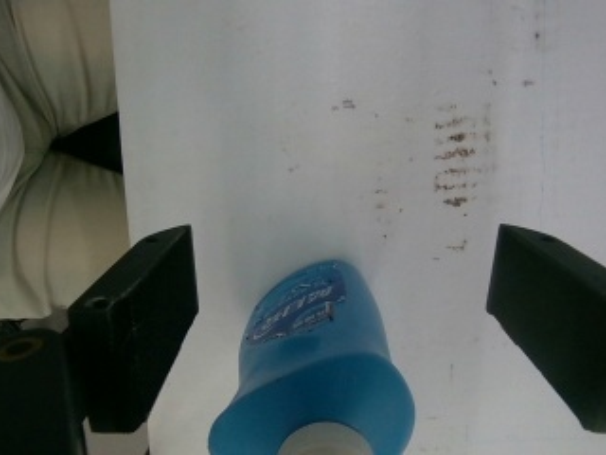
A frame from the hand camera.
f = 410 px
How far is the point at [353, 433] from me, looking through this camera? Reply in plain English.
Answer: It's about 128 mm away.
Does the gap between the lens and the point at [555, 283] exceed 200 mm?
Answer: No
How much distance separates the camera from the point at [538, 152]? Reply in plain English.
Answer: 289 mm.
